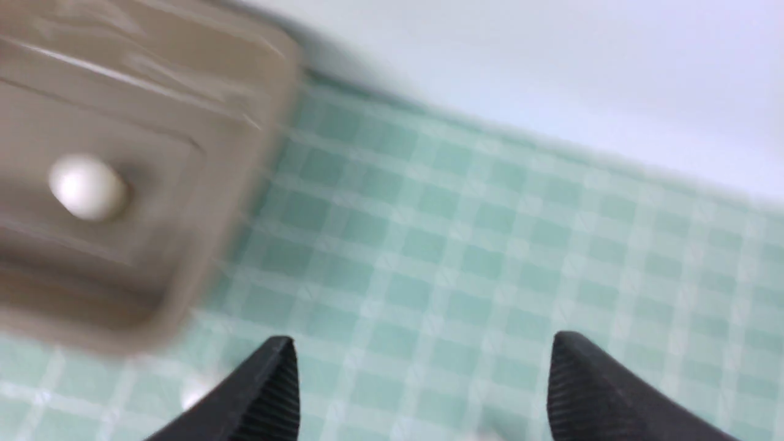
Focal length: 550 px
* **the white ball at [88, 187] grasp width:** 4.0 centimetres.
